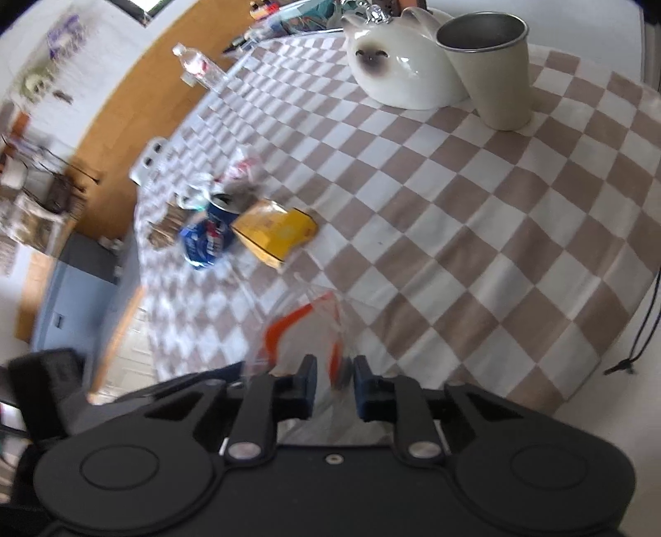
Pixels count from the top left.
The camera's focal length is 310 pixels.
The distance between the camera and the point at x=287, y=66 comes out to 55.1 centimeters.
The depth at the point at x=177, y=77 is 113.1 centimeters.
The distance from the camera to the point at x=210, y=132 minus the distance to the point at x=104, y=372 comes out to -60.3 centimeters.
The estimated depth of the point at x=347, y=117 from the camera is 36.2 centimeters.
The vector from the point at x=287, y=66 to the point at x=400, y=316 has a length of 62.5 centimeters.
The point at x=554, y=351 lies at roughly 16.3 centimeters from the camera.
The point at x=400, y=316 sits 23.4 centimeters from the camera.
